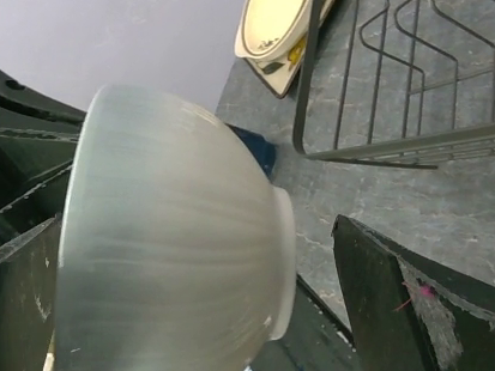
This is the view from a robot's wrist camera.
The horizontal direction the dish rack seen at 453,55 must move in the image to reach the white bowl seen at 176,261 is left.
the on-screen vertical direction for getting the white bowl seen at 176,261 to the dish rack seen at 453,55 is up
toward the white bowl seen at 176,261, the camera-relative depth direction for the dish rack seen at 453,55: closer
